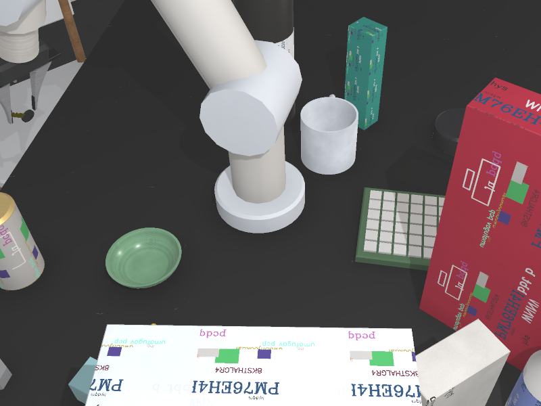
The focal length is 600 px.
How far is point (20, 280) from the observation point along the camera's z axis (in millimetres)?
768

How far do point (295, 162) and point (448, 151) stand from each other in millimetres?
234

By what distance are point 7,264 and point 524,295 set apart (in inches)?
23.45

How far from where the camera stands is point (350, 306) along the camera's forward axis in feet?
2.432

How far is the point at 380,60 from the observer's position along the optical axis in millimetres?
900

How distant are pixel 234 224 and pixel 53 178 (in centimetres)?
30.9

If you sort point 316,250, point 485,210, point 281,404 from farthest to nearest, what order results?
point 316,250, point 485,210, point 281,404

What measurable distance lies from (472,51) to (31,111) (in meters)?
0.782

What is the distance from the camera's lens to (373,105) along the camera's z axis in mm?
954

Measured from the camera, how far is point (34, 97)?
889 millimetres

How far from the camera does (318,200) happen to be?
2.854 feet

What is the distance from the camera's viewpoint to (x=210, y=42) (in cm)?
65.9

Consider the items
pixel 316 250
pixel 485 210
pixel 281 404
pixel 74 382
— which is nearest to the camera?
pixel 281 404

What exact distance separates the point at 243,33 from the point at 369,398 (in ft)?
1.531

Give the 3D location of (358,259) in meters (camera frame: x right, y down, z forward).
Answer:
(0.114, 0.074, 0.783)

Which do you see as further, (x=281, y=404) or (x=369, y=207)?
(x=369, y=207)

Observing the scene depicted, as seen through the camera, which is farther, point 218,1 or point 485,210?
point 218,1

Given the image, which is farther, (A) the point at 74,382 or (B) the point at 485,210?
(A) the point at 74,382

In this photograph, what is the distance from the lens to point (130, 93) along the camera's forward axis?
107.7cm

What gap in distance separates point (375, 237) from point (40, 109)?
1.265 m

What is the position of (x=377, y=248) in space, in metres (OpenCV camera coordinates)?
(0.139, 0.060, 0.785)

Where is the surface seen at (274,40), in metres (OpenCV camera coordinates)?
(0.006, -0.237, 0.877)

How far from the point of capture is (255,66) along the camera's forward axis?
0.692 metres
